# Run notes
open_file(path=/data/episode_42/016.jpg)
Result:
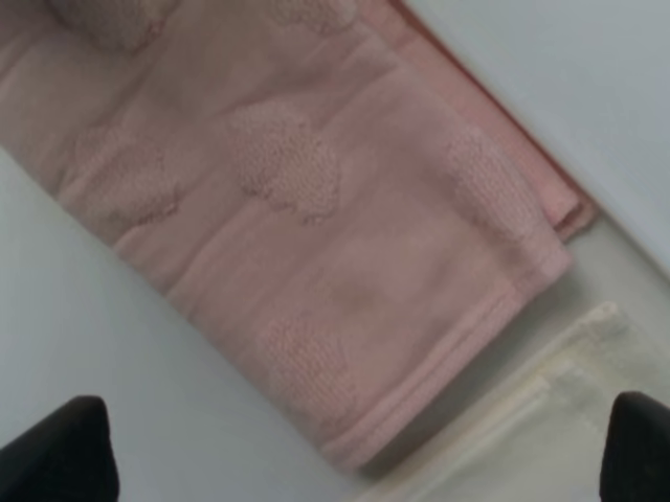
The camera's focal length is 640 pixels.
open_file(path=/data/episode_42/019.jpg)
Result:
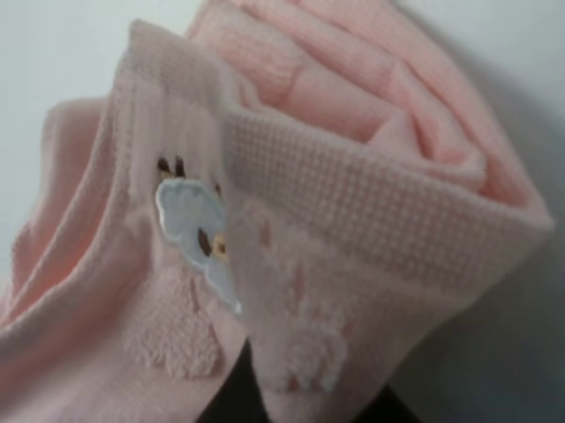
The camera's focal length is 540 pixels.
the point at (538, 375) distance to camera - 4.1 inches
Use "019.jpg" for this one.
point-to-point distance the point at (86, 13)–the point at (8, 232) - 5.1 inches
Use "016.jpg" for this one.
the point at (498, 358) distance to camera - 8.8 inches
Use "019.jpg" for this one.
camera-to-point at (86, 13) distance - 8.3 inches
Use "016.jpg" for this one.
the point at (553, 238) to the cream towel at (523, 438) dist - 3.0 inches
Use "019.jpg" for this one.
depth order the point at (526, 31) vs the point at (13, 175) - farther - the point at (13, 175)
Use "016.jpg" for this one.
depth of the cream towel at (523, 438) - 8.9 inches
